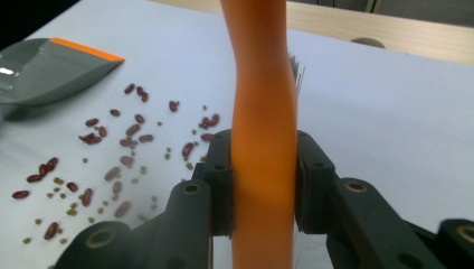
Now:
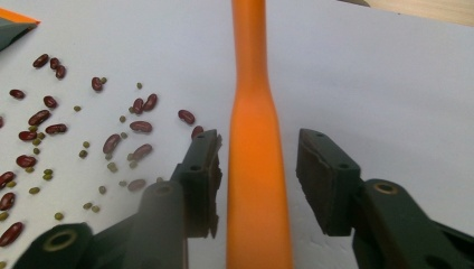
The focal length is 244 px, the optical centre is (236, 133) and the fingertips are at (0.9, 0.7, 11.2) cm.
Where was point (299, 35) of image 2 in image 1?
[326, 72]
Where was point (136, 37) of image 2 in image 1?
[199, 71]
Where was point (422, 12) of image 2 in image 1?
[428, 51]
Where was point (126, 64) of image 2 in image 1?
[193, 91]
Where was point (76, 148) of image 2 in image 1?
[161, 152]
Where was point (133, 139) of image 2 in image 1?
[203, 146]
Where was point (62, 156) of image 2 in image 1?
[151, 157]
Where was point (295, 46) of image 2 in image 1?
[323, 81]
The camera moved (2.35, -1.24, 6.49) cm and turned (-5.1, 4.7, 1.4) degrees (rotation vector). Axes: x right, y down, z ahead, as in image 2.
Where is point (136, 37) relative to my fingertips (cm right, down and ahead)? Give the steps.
Same point in image 1: (199, 71)
Lens distortion: small
With the camera's turn undone = (199, 71) rotated by (5.1, -4.7, -1.4) degrees = (175, 47)
Disparity in x = 175 - 136 = 39 px
Pixels from centre = 175 - 236 = -61 px
Depth = (focal length * move right - pixels from centre * move ahead) / disparity = (244 * 2.35 - (-61) * 6.49) / 39 = (573.4 - (-395.89)) / 39 = 969.29 / 39 = 24.9 cm
Right of the camera = (x - centre x) * depth / focal length = (136 - 236) * 24.9 / 244 = -10.2 cm
Down from the camera = (y - centre y) * depth / focal length = (37 - 133) * 24.9 / 244 = -9.8 cm
From the fingertips = (right, down, depth) - fingertips = (-10.2, -9.8, 24.9) - (0.9, 0.7, 11.2) = (-11.1, -10.5, 13.7) cm
Between the fingers? no
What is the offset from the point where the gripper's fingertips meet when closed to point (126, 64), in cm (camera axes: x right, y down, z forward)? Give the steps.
Same point in image 1: (193, 91)
Lens distortion: small
With the camera's turn undone = (193, 91) rotated by (5.1, -4.7, -1.4) degrees = (170, 69)
Disparity in x = 170 - 126 = 44 px
Pixels from centre = 170 - 236 = -66 px
Depth = (focal length * move right - pixels from centre * move ahead) / disparity = (244 * 2.35 - (-66) * 6.49) / 44 = (573.4 - (-428.34)) / 44 = 1001.74 / 44 = 22.8 cm
Right of the camera = (x - centre x) * depth / focal length = (126 - 236) * 22.8 / 244 = -10.3 cm
Down from the camera = (y - centre y) * depth / focal length = (64 - 133) * 22.8 / 244 = -6.4 cm
From the fingertips = (right, down, depth) - fingertips = (-10.3, -6.4, 22.8) - (0.9, 0.7, 11.2) = (-11.2, -7.1, 11.6) cm
Between the fingers? no
